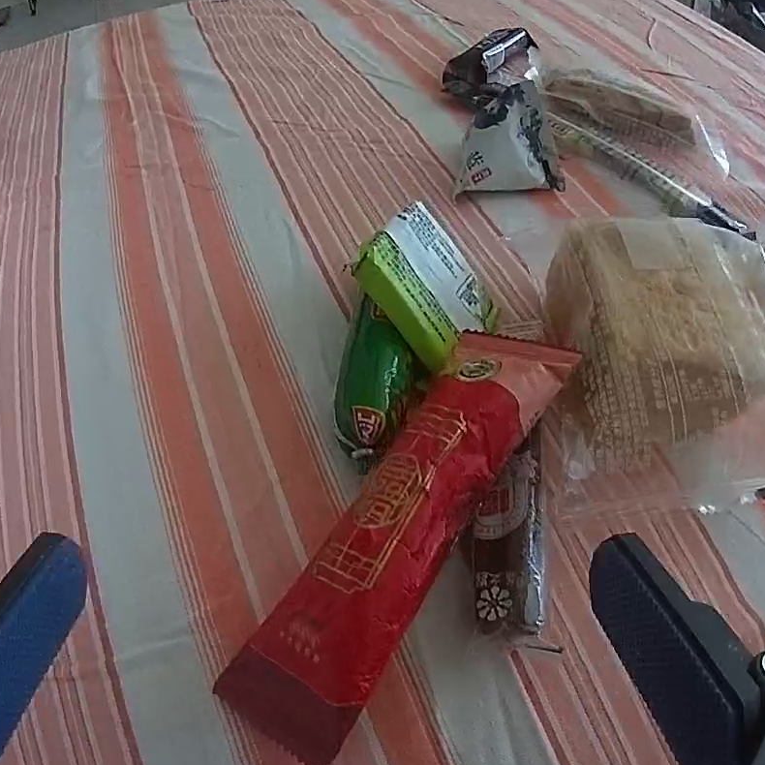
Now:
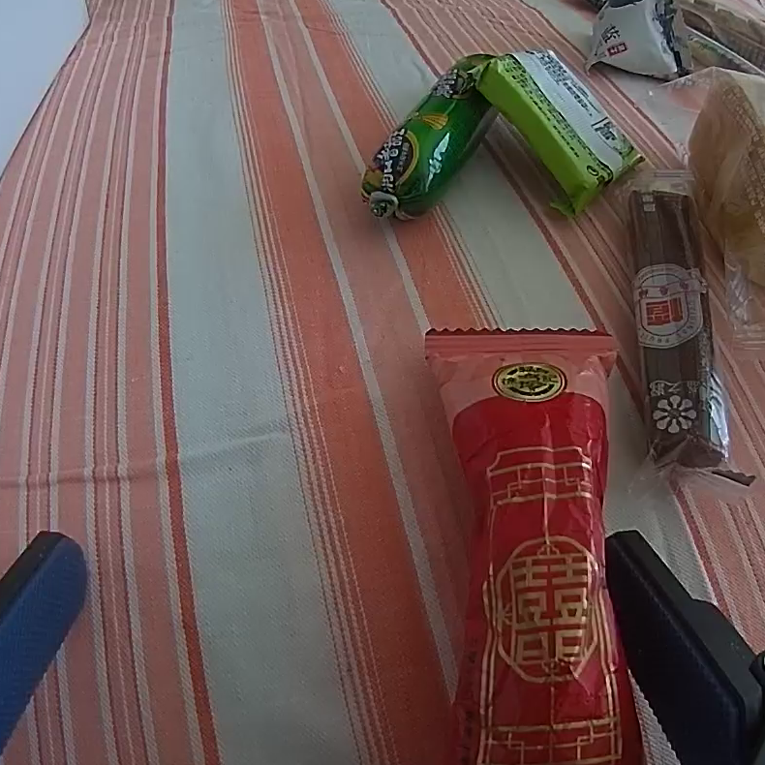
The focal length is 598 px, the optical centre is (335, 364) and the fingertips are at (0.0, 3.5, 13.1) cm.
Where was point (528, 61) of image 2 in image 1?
[399, 232]
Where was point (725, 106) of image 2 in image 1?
[571, 266]
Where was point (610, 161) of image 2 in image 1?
[469, 326]
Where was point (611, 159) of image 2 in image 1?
[470, 324]
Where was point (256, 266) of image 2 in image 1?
[154, 494]
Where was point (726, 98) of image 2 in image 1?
[572, 258]
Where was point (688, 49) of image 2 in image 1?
[557, 152]
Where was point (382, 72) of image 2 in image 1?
[255, 239]
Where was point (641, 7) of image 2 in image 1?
[505, 126]
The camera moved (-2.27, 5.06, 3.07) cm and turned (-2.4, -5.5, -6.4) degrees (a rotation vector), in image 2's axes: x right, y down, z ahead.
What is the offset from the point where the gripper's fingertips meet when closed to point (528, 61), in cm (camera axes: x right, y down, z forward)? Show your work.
Match in image 1: (399, 232)
Lens distortion: too large to triangulate
Estimated depth ≈ 16.6 cm
Right of the camera ≈ 6.2 cm
Down from the camera ≈ -9.7 cm
From the fingertips = (right, down, depth) − fingertips = (6.2, -9.7, 16.6) − (0.0, 3.5, 13.1) = (6.2, -13.2, 3.5) cm
Is that point where the fingertips would close? no
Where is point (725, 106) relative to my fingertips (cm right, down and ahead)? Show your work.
Match in image 1: (571, 266)
Lens distortion: too large to triangulate
Estimated depth ≈ 14.4 cm
Right of the camera ≈ 12.2 cm
Down from the camera ≈ -8.1 cm
From the fingertips = (right, down, depth) − fingertips = (12.2, -8.1, 14.4) − (0.0, 3.5, 13.1) = (12.2, -11.6, 1.3) cm
Is that point where the fingertips would close? no
